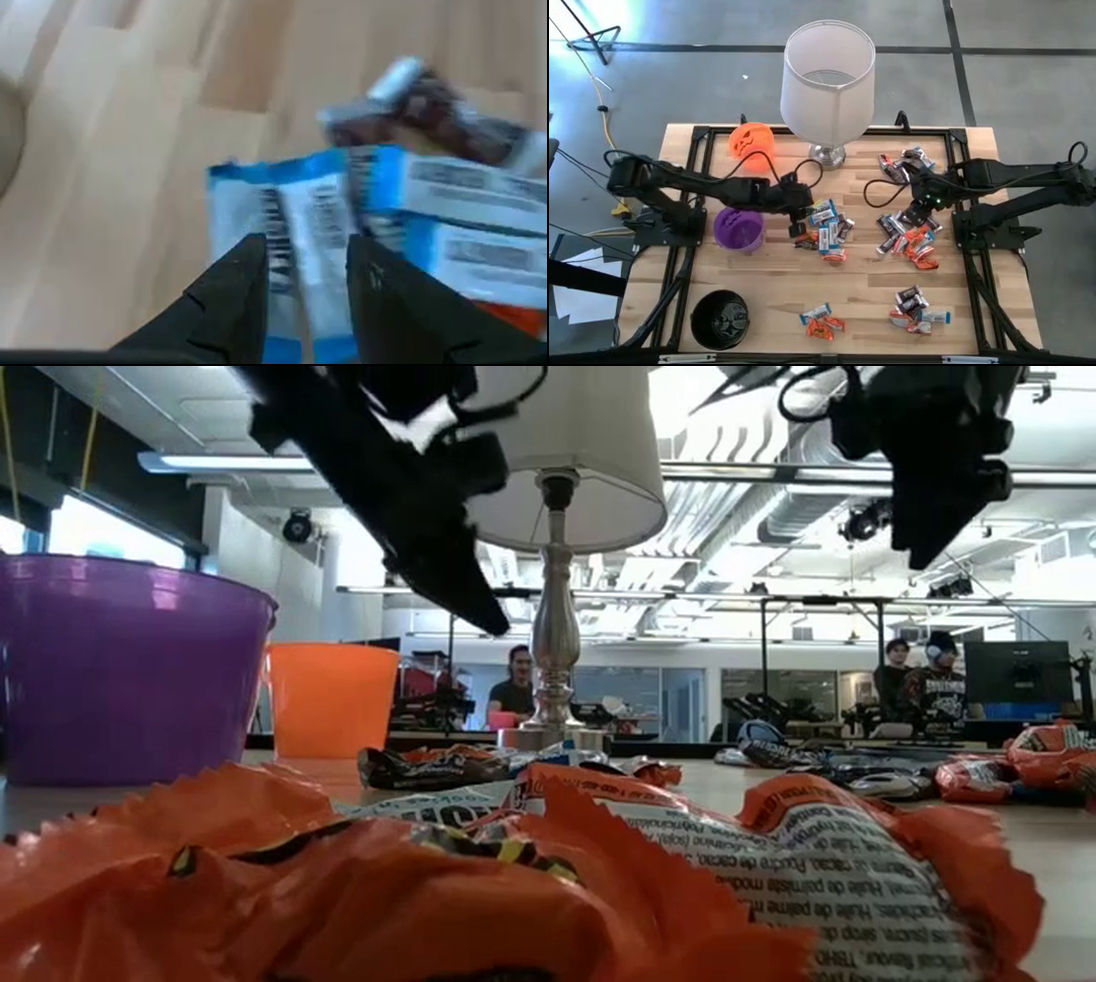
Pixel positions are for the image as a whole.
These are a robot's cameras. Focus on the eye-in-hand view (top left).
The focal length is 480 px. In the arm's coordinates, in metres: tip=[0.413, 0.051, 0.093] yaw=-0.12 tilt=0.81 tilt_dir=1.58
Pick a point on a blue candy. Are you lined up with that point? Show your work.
Blue candy: pixel (281, 237)
Going straight down, the gripper lands at: (325, 319)
Gap right in the picture ≈ -0.017 m
Gap up in the picture ≈ 0.035 m
Picture right, in the arm's axes = (cos(yaw), sin(yaw)) = (cos(-0.12), sin(-0.12)) = (0.993, -0.120)
Picture up, in the arm's axes = (-sin(yaw), cos(yaw)) = (0.120, 0.993)
Move = gap right × picture right + gap up × picture up = -0.017 × (0.993, -0.120) + 0.035 × (0.120, 0.993) = (-0.013, 0.037) m
Goal = tip + move = (0.413, 0.051) + (-0.013, 0.037) = (0.400, 0.088) m
Length of the move = √((-0.013)² + 0.037²) = 0.039 m
Lined up (within 0.02 m)? 0.039 ≥ 0.02, so no
